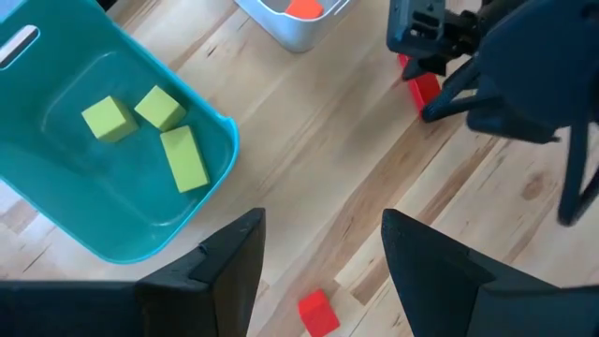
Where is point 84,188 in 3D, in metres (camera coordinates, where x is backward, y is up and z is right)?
(-0.285, -0.016, -0.206)

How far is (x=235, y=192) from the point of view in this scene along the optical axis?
1.010 ft

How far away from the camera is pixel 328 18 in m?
0.26

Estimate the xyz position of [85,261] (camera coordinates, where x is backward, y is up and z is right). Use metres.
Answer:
(-0.295, -0.089, -0.212)

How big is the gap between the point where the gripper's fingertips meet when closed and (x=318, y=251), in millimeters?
211

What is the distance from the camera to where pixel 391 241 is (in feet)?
0.32

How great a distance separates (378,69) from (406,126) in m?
0.07

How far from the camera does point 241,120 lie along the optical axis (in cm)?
31.4

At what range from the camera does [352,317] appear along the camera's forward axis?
311 millimetres

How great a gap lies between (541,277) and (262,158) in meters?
0.33

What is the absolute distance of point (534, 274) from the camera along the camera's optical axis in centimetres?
33.1

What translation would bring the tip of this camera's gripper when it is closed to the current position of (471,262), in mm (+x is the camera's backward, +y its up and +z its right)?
(42, -1, 28)

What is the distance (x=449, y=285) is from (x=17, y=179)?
1.029 ft

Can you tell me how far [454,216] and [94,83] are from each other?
0.40m

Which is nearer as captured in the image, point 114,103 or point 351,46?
point 114,103

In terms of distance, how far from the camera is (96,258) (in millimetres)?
295

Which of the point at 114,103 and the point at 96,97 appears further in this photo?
the point at 96,97

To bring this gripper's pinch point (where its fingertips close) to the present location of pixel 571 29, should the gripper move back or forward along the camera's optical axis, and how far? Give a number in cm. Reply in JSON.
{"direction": "forward", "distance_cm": 2.7}

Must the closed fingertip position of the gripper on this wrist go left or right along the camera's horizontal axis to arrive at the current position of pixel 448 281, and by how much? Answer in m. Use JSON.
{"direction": "right", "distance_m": 0.023}

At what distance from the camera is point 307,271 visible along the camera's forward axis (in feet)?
1.01

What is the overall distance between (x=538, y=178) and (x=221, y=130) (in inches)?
13.87

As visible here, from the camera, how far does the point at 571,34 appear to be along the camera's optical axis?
13.7 cm

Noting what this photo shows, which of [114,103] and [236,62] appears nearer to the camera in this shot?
[114,103]

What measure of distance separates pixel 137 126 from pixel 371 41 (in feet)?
0.85

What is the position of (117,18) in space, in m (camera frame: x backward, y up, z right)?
(-0.310, 0.158, -0.190)
